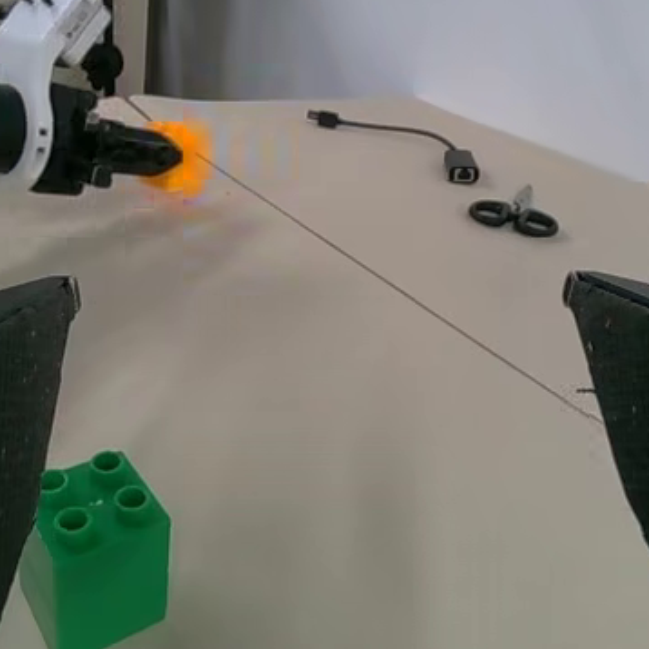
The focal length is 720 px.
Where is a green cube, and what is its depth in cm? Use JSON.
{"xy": [95, 555], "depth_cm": 17.5}
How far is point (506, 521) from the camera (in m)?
0.25
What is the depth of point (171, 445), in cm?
26.8
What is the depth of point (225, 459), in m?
0.27
